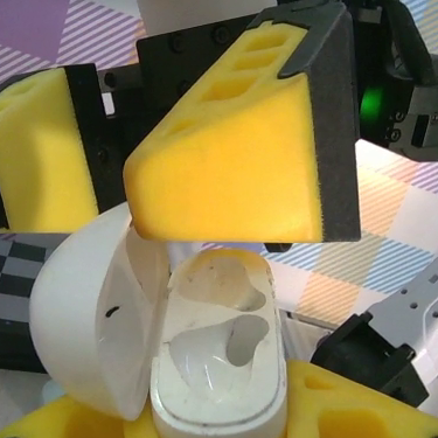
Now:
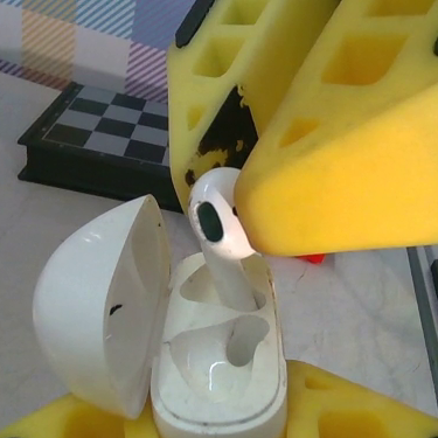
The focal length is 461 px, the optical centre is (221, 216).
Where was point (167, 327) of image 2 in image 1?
moved
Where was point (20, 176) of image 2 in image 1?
out of view
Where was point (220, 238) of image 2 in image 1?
moved
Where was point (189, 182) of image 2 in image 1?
moved
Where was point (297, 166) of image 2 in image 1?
moved
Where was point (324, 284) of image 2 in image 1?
out of view
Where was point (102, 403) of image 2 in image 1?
on the gripper
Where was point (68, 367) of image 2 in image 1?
on the gripper
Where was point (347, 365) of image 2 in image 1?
out of view
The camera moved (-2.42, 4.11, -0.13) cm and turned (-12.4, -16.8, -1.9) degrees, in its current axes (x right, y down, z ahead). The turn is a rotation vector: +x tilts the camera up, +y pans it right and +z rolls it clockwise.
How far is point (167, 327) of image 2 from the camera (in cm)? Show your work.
In image 1: it moved, so can't triangulate
Estimated depth: about 7.4 cm
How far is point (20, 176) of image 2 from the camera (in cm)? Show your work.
In image 1: out of view, so can't triangulate
Estimated depth: about 45.6 cm
